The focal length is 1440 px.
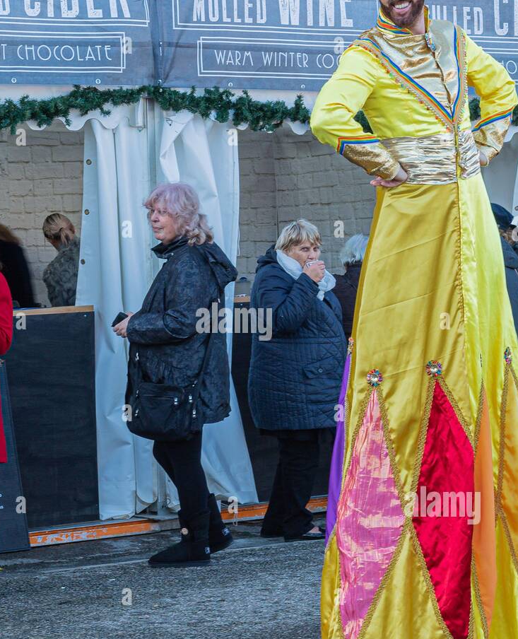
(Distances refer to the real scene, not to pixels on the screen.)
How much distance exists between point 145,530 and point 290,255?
1.81 metres

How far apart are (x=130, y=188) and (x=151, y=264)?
0.44m

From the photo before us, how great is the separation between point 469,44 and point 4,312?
9.04ft

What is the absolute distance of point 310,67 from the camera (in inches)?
333

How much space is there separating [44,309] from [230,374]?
1.09 metres

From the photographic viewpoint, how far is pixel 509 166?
32.0 feet

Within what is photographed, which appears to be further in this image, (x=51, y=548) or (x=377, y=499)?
(x=51, y=548)

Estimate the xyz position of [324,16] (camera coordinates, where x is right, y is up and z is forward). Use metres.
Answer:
(0.38, 1.78, 8.52)

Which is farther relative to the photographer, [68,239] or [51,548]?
[68,239]

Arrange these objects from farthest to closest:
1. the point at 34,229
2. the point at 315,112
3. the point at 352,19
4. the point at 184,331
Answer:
the point at 34,229 > the point at 352,19 > the point at 184,331 > the point at 315,112

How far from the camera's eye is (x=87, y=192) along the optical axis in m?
8.12

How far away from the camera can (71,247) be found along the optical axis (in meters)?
9.58

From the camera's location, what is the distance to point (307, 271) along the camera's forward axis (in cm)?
781

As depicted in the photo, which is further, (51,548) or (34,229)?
(34,229)

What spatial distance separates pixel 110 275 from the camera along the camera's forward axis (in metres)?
8.04

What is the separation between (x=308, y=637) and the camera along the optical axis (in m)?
5.72

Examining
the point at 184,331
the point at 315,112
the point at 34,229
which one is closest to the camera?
the point at 315,112

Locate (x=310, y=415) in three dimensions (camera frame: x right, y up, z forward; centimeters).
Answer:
(28, -52, 777)

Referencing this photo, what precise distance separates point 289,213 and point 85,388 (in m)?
4.45

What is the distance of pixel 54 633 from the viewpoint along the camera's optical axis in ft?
19.4

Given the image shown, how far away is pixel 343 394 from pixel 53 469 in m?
3.55

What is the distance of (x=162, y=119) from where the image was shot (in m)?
8.09

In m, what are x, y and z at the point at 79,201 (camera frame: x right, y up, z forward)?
(-1.43, 0.94, 11.44)
